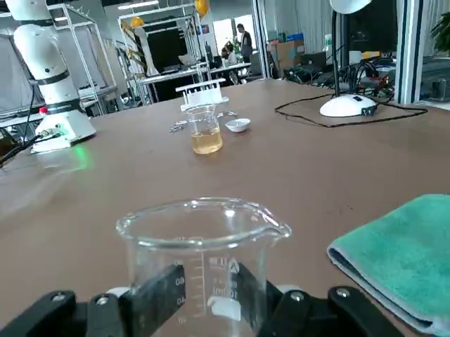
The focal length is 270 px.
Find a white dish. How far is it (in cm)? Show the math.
Position in the image: (236, 126)
Endpoints: (226, 125), (249, 125)
Size in pixels = 249 - 226 = 23 px
Real size ≈ 6.2 cm
Distance = focal length · real size / size in pixels = 270 · 6.2 / 23 = 72.8 cm
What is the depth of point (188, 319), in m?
0.112
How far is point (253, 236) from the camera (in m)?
0.114
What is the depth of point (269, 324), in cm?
9.5
